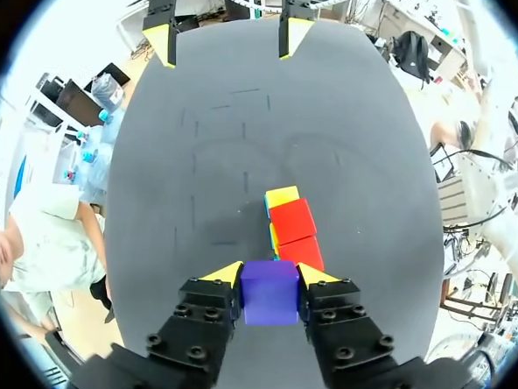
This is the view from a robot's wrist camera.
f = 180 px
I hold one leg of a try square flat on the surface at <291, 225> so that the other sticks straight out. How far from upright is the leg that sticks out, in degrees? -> Approximately 3°.
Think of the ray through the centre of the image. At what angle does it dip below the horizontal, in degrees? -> Approximately 77°.
